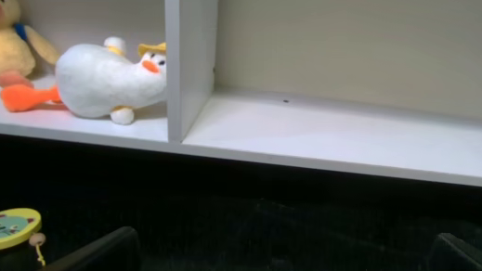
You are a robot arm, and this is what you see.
Question: How far should the end effector advance along its axis to be level with the small yellow rattle drum toy (inches)? Number only.
Answer: 5.4

Question: is the small yellow rattle drum toy left of the jaws
Answer yes or no.
Answer: Yes

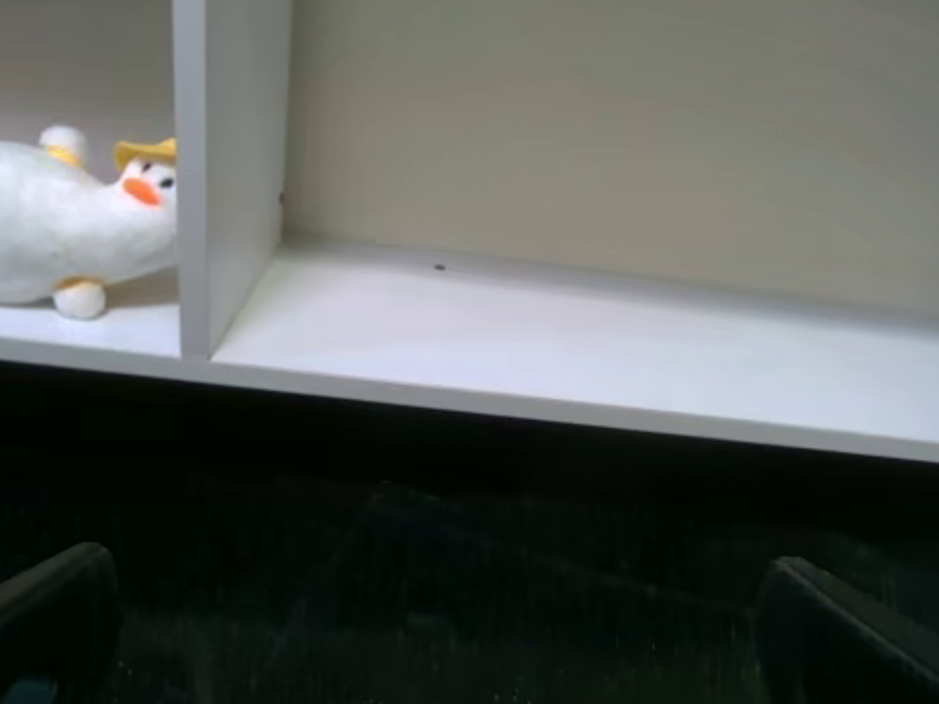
Question: How far should the end effector advance along its axis to be level with the white duck plush (inches)? Number only.
Answer: 8.2

Question: is the white duck plush left of the jaws
Answer yes or no.
Answer: Yes

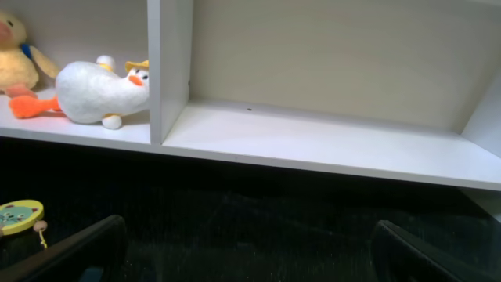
Question: How far should the end effector advance along its axis to be level with the plush duck at (99, 97) (inches)? Number only.
Answer: 8.3

Question: is the yellow duck at (19, 77) left of the jaws
Answer yes or no.
Answer: Yes

